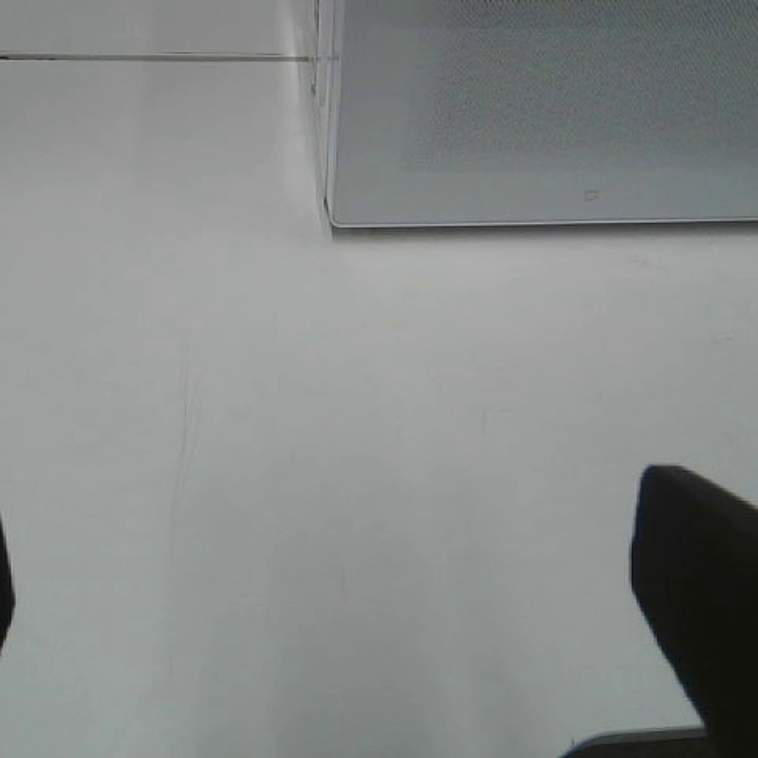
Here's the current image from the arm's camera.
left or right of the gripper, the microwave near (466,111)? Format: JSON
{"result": "right"}

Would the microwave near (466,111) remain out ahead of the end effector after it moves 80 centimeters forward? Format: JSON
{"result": false}

